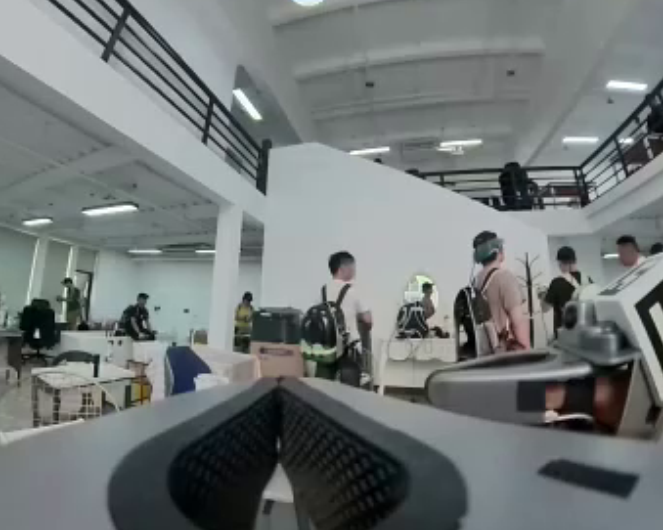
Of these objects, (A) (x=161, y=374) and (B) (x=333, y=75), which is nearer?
(A) (x=161, y=374)

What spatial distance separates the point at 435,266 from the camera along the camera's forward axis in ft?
13.25

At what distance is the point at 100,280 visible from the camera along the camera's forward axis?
208.65 inches

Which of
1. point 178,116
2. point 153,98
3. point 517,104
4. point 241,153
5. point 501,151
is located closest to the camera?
point 153,98

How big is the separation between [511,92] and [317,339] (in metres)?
7.96

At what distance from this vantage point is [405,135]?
8.38 metres

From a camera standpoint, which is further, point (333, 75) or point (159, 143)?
point (333, 75)

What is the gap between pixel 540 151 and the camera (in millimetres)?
6902

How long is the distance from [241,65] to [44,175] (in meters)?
3.69

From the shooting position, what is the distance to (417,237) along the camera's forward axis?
162.92 inches

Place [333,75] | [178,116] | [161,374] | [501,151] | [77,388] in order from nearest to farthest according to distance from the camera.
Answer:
[77,388] → [161,374] → [178,116] → [333,75] → [501,151]

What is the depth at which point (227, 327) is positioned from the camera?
11.367ft

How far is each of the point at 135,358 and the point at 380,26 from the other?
6.86 m

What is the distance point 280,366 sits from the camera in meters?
3.12

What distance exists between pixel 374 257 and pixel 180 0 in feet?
14.07

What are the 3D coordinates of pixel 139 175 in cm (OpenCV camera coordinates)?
(-241.3, -113.0, 314.6)

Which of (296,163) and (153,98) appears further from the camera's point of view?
(296,163)

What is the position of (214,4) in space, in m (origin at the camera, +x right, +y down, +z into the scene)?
(-1.425, -3.446, 2.842)

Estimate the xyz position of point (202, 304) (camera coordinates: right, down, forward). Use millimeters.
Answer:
(-2760, 892, 5995)

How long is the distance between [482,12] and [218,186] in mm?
5908

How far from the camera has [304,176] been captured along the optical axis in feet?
14.87

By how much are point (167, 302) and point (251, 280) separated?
6.668ft

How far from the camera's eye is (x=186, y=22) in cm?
270.8
